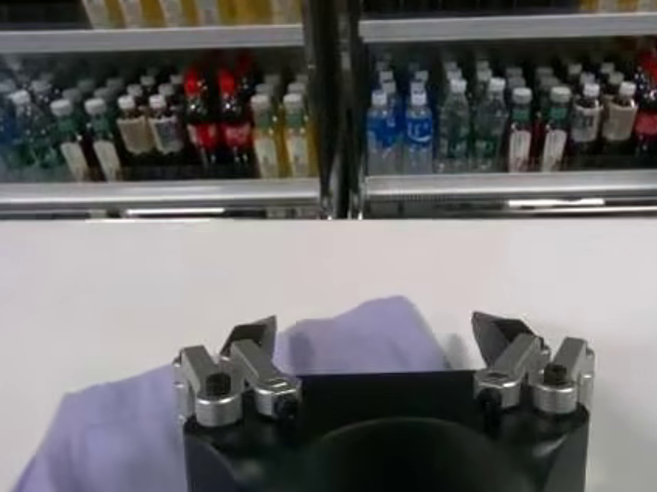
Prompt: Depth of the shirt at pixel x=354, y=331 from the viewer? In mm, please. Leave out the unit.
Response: 233

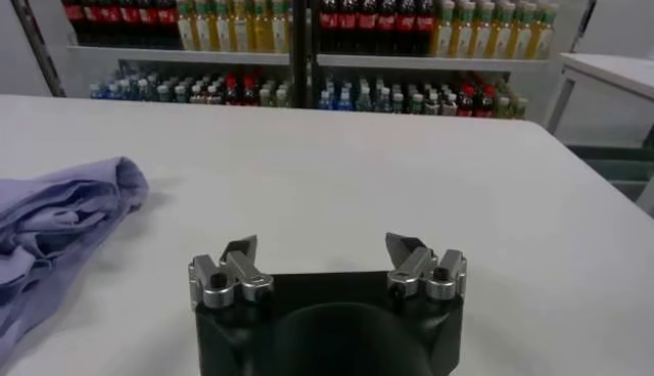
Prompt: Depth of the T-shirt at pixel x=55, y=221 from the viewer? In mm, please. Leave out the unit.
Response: 290

